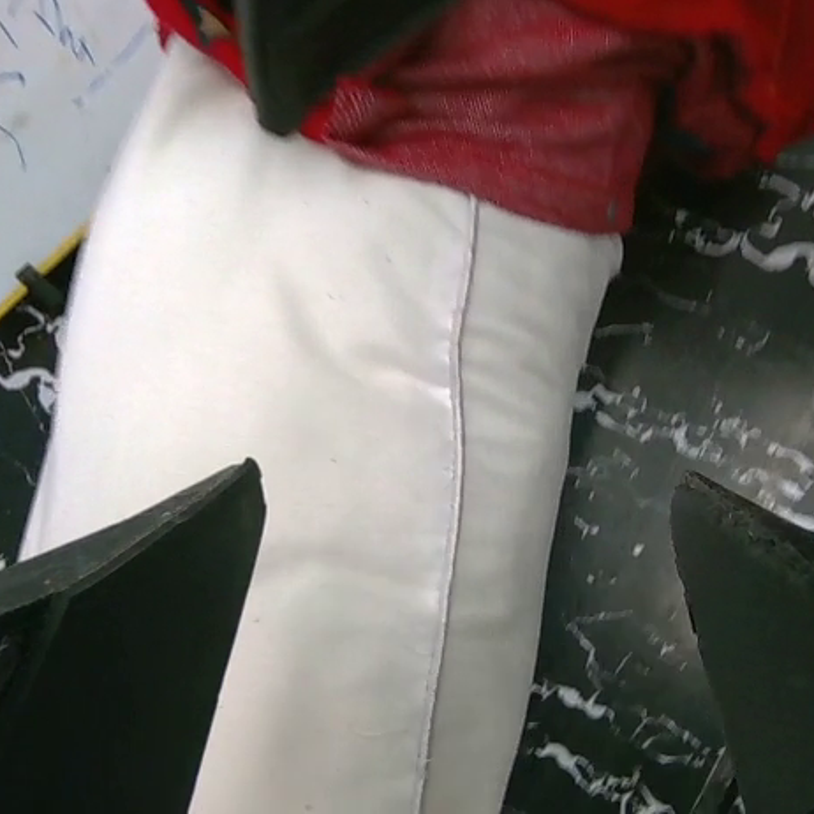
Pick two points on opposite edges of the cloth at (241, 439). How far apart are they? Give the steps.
True size ~ 16.8 cm
Edges: (58, 401), (555, 505)
Size in the image = sqrt((555 - 58)**2 + (505 - 401)**2) = 508 px
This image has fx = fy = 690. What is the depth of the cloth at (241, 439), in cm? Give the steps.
Depth = focal length * true size / size in the image = 690 * 16.8 / 508 = 22.8 cm
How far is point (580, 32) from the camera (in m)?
0.224
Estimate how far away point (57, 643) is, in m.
0.076
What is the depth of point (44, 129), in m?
0.458
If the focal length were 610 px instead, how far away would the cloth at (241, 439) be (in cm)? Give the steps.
Depth = focal length * true size / size in the image = 610 * 16.8 / 508 = 20.2 cm
